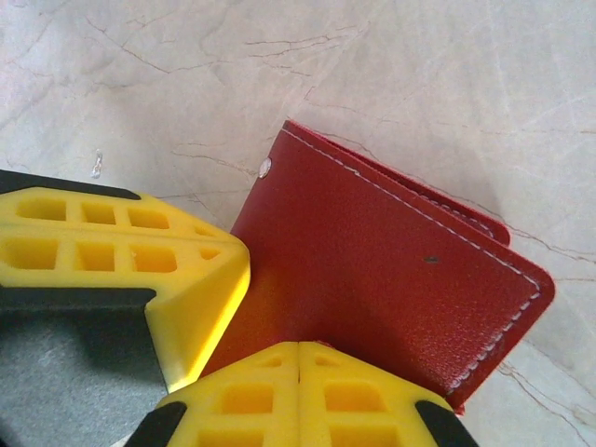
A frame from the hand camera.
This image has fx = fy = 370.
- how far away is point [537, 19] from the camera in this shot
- 90 mm
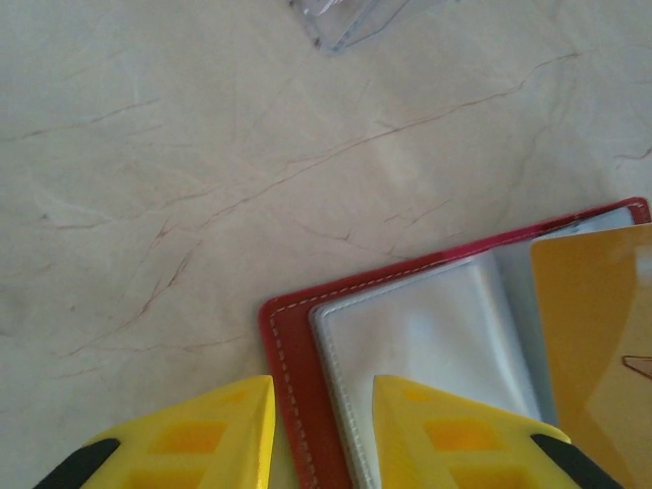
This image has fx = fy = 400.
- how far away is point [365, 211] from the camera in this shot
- 120 mm
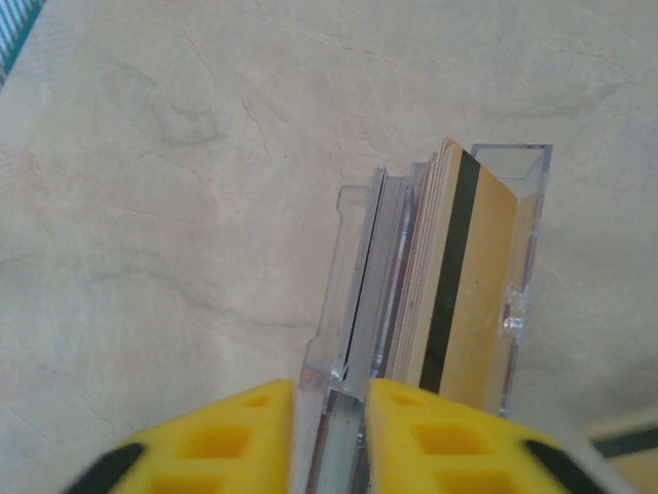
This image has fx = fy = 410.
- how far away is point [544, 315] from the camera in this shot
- 198 mm
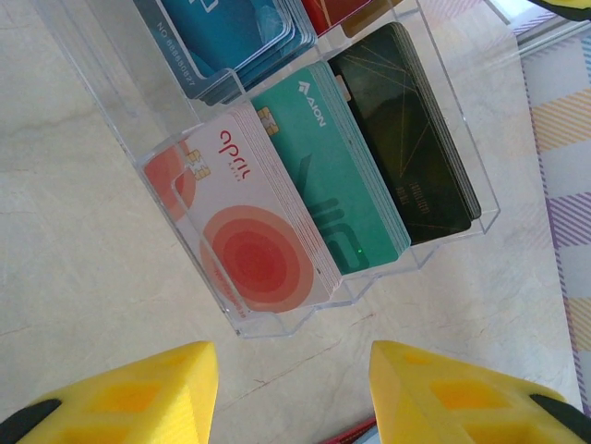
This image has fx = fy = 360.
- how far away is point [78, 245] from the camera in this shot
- 142 mm
